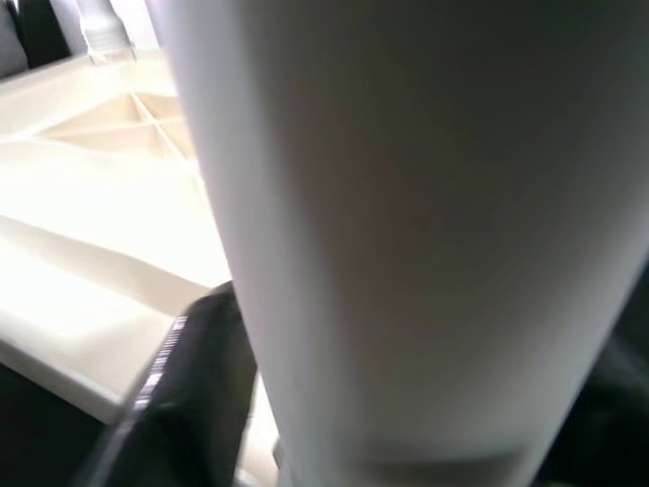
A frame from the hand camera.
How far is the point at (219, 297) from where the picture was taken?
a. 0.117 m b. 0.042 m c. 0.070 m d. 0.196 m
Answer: c
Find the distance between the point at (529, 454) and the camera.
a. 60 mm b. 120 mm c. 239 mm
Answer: a
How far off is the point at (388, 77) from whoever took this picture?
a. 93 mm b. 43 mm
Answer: b
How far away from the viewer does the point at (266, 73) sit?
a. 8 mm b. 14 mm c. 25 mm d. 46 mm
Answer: d
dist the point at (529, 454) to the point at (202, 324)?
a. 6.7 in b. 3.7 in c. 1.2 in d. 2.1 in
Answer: d
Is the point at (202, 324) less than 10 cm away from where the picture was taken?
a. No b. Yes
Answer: b
